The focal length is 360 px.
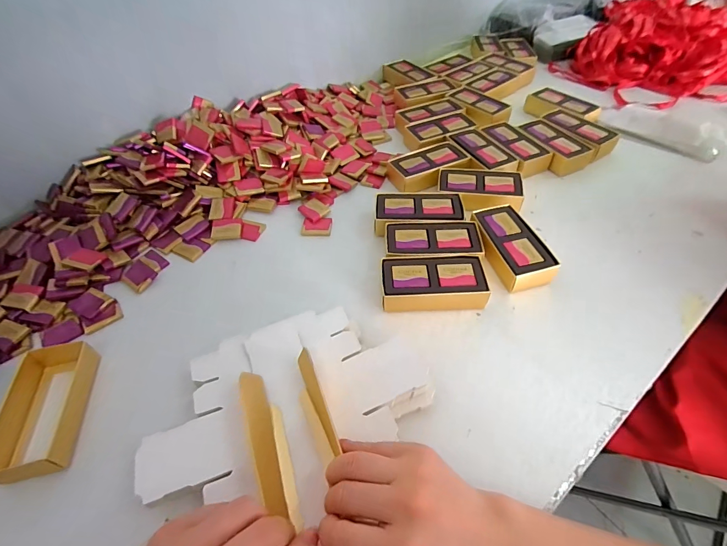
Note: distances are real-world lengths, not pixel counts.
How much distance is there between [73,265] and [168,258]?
0.10m

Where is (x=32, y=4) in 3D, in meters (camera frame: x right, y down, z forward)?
(-0.398, -0.323, 0.438)

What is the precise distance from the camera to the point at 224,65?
70.1 centimetres

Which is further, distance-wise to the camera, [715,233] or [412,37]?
[412,37]

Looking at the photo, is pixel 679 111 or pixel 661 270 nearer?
pixel 661 270

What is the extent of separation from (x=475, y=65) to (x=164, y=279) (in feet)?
2.40

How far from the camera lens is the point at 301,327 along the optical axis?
0.37 m

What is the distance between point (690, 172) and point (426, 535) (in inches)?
25.99

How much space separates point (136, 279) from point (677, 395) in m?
0.74

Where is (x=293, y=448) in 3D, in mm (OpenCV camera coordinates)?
(-58, 145, 301)

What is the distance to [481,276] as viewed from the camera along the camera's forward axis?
399mm

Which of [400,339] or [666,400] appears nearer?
[400,339]

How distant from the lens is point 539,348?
378 mm

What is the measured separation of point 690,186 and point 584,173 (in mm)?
150

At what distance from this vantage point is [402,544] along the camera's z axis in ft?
0.67

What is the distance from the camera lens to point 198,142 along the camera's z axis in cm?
53.0

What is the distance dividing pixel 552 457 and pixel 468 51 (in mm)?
925

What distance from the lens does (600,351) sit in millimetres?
372

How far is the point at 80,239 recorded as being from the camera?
0.47 m

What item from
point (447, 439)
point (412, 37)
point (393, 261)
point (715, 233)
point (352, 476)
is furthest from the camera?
point (412, 37)

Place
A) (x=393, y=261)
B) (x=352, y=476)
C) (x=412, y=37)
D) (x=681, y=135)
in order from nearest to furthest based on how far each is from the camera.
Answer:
(x=352, y=476) < (x=393, y=261) < (x=681, y=135) < (x=412, y=37)

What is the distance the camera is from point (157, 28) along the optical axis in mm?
595

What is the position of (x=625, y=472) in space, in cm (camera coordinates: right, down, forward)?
(60.6, 46.1, 84.1)
